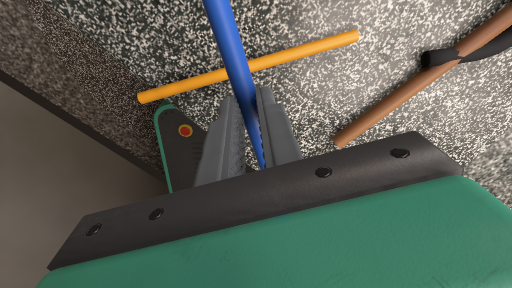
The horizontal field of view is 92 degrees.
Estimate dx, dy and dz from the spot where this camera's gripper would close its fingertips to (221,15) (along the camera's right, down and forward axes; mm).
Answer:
(-16, -48, -37)

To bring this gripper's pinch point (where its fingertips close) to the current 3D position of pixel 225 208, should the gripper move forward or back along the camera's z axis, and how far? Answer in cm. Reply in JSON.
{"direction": "back", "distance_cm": 11.6}

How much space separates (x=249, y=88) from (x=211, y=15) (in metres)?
0.050

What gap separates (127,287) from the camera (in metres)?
0.055

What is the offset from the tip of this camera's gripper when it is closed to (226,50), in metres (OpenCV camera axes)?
(-0.014, -0.032, -0.027)

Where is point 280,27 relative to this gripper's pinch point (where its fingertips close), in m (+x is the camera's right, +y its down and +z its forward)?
(0.032, -0.101, 0.089)

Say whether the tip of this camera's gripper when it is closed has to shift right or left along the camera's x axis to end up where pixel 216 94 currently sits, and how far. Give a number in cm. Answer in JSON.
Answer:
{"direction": "left", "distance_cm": 4.4}

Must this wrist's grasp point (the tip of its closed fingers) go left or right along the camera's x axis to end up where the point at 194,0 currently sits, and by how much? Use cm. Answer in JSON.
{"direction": "left", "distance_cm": 5.8}

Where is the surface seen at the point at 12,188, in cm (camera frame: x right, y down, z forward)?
(-77.3, 14.1, 78.8)

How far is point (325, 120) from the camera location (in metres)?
0.336

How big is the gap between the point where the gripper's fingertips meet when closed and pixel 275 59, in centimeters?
11.8

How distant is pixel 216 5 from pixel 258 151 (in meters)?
0.105

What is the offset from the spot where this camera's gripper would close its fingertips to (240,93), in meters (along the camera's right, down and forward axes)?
(-0.006, -0.008, -0.012)

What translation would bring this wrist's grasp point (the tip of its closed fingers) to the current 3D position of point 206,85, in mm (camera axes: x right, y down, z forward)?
(-54, -42, 111)

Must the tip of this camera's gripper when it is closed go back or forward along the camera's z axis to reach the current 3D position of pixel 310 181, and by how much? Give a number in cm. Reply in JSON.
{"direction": "back", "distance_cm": 11.6}

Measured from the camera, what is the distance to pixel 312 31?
0.907ft

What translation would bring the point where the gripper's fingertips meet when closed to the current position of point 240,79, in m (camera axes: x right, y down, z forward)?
(-0.006, -0.016, -0.017)

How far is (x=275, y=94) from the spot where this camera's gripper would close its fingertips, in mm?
137

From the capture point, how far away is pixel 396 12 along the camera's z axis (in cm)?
27.1
